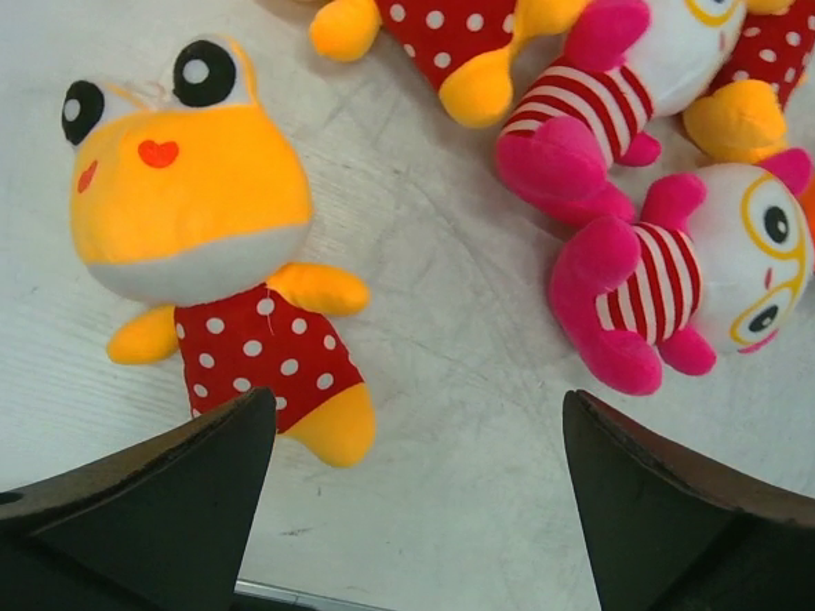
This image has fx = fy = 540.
Should the gripper move to the right or to the left in order to line up with the polka-dot doll at (190, 203)?
Answer:
left
In the wrist camera image, does the polka-dot doll at (190, 203) need to be moved right or left to be at the shelved pink doll at (639, 58)?
Answer:
right
Moving the polka-dot doll at (190, 203) toward the shelved pink doll at (639, 58): up or down, as seen in the picture?
Answer:
up
